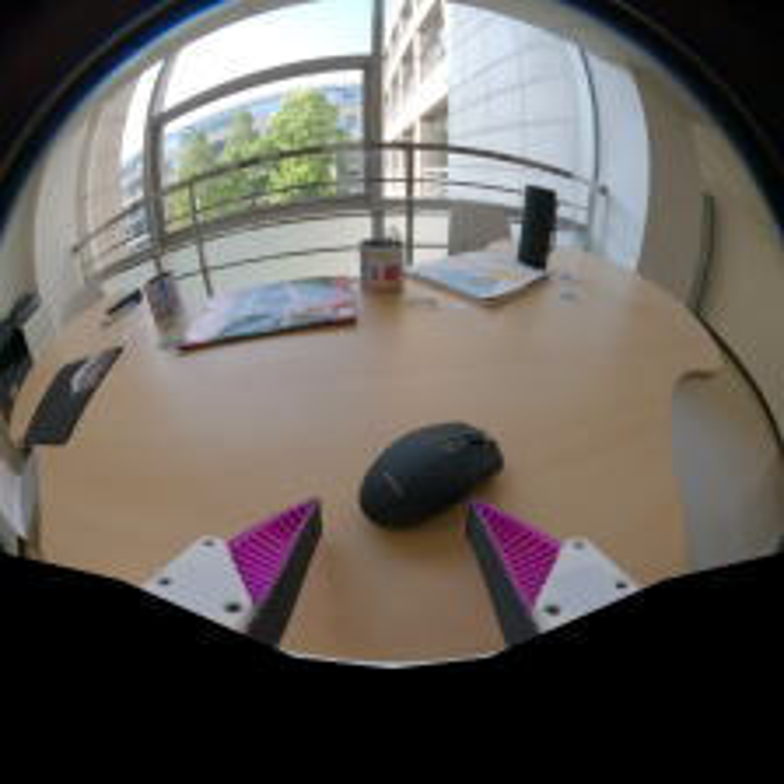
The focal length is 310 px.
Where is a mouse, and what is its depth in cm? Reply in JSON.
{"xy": [421, 474], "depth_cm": 18.8}
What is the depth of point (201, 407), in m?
0.283
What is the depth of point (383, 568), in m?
0.172
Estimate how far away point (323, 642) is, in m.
0.131
